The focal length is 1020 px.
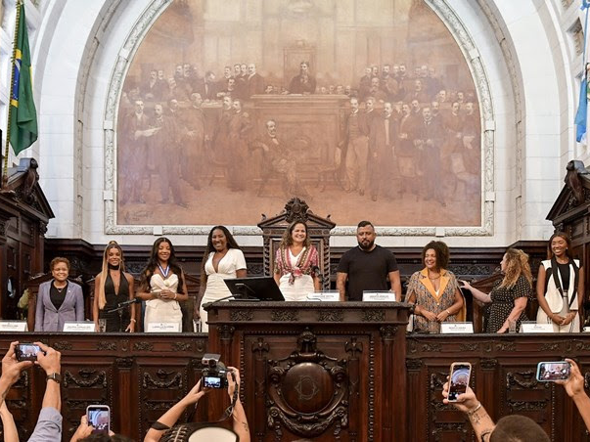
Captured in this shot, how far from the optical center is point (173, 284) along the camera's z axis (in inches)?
398

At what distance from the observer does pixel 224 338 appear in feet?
26.8

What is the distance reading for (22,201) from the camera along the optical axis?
13780 mm

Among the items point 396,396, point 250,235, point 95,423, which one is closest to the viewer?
point 95,423

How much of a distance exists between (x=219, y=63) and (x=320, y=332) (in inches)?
378

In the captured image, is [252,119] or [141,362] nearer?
[141,362]

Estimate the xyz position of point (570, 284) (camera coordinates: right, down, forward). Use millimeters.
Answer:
(2665, 610, 9857)

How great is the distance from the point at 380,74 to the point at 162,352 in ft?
29.7

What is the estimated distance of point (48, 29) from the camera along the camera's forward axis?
53.3 feet

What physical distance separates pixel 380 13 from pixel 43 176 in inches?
243

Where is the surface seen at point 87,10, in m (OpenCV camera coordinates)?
(-3.37, -3.42, 16.64)

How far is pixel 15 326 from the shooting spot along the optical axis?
9.46 m

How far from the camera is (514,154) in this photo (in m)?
17.0

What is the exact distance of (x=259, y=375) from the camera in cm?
814

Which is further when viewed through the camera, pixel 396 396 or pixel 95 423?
pixel 396 396

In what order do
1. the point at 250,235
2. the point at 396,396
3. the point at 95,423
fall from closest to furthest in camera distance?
the point at 95,423, the point at 396,396, the point at 250,235

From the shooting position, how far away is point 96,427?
5.45 m

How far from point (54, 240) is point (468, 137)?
692 cm

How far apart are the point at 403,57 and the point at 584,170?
4.48 meters

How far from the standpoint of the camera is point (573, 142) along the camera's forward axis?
15778 mm

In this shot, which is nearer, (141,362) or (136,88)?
(141,362)

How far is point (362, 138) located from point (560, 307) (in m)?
7.43

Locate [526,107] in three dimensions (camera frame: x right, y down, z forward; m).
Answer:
(3.75, -1.85, 16.53)
